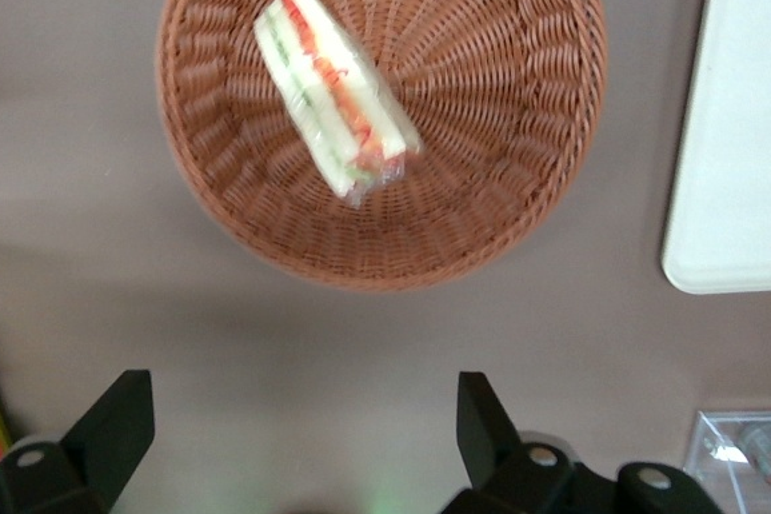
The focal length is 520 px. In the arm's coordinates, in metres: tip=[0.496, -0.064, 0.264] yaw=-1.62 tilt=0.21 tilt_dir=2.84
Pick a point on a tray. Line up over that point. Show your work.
Tray: at (726, 151)
Going straight down, the gripper lands at: (348, 157)
Error right in the image ≈ 0.295 m
Error up in the image ≈ 0.008 m
Image right, in the arm's axes = (cos(yaw), sin(yaw)) = (cos(-1.62), sin(-1.62)) = (-0.049, -0.999)
Image up, in the arm's axes = (-sin(yaw), cos(yaw)) = (0.999, -0.049)
Move = error right × image right + error up × image up = 0.295 × (-0.049, -0.999) + 0.008 × (0.999, -0.049) = (-0.006, -0.295) m
Goal = tip + move = (0.496, -0.064) + (-0.006, -0.295) = (0.490, -0.359) m
Length of the move = √((-0.006)² + (-0.295)²) = 0.295 m
Lined up before the move (within 0.02 m)? 0.295 ≥ 0.02, so no
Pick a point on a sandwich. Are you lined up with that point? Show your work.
Sandwich: at (334, 106)
Going straight down, the gripper lands at: (348, 157)
Error right in the image ≈ -0.002 m
Error up in the image ≈ 0.059 m
Image right, in the arm's axes = (cos(yaw), sin(yaw)) = (cos(-1.62), sin(-1.62)) = (-0.049, -0.999)
Image up, in the arm's axes = (-sin(yaw), cos(yaw)) = (0.999, -0.049)
Move = error right × image right + error up × image up = -0.002 × (-0.049, -0.999) + 0.059 × (0.999, -0.049) = (0.059, -0.001) m
Goal = tip + move = (0.496, -0.064) + (0.059, -0.001) = (0.555, -0.065) m
Length of the move = √(0.059² + (-0.001)²) = 0.059 m
Lined up (within 0.02 m)? 0.059 ≥ 0.02, so no
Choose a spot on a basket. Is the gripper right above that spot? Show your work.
Basket: at (504, 192)
Going straight down, the gripper lands at: (348, 157)
Error right in the image ≈ 0.119 m
Error up in the image ≈ -0.018 m
Image right, in the arm's axes = (cos(yaw), sin(yaw)) = (cos(-1.62), sin(-1.62)) = (-0.049, -0.999)
Image up, in the arm's axes = (-sin(yaw), cos(yaw)) = (0.999, -0.049)
Move = error right × image right + error up × image up = 0.119 × (-0.049, -0.999) + (-0.018) × (0.999, -0.049) = (-0.024, -0.118) m
Goal = tip + move = (0.496, -0.064) + (-0.024, -0.118) = (0.472, -0.182) m
Length of the move = √((-0.024)² + (-0.118)²) = 0.120 m
Lined up (within 0.02 m)? 0.120 ≥ 0.02, so no
